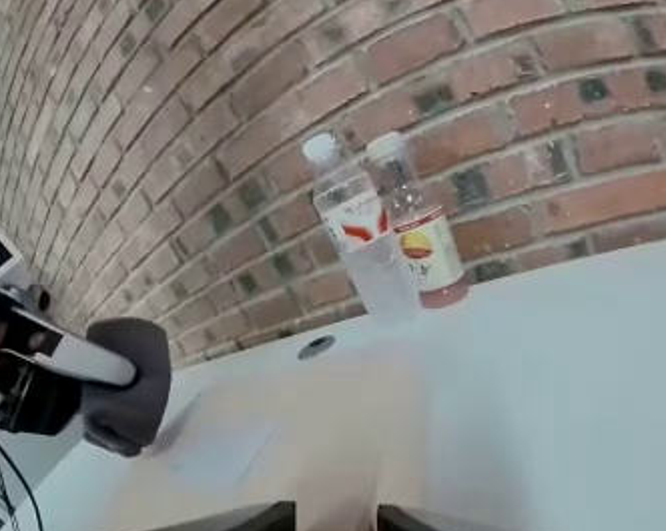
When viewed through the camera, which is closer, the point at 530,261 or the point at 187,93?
the point at 530,261

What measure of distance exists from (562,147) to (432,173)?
15.5cm

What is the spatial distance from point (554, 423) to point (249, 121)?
48.1 centimetres

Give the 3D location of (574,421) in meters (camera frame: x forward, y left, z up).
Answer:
(0.136, -0.148, -0.084)

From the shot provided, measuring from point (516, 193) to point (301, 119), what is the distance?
28.0cm

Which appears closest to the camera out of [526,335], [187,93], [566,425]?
[566,425]

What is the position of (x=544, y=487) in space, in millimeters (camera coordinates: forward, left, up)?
(109, -114, -108)

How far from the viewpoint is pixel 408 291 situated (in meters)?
0.35

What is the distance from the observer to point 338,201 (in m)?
0.32

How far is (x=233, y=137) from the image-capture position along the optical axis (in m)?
0.44

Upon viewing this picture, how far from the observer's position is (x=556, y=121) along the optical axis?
0.30m

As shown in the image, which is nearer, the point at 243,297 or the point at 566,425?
the point at 566,425

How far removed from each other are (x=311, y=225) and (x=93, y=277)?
25.93 inches

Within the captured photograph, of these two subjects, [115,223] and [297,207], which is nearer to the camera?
[297,207]

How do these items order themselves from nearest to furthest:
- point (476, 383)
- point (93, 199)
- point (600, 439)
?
point (600, 439)
point (476, 383)
point (93, 199)

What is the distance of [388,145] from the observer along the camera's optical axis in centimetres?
32.8

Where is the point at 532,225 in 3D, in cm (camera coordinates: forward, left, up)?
(34.3, -24.1, 6.0)

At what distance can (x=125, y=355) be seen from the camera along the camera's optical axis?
0.683 ft

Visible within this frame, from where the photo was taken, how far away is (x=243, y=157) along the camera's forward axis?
449mm

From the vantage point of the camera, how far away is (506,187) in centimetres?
34.3

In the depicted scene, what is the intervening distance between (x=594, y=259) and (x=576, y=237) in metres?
0.04

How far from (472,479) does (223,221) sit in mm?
489

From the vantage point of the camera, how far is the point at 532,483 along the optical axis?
4.52 inches
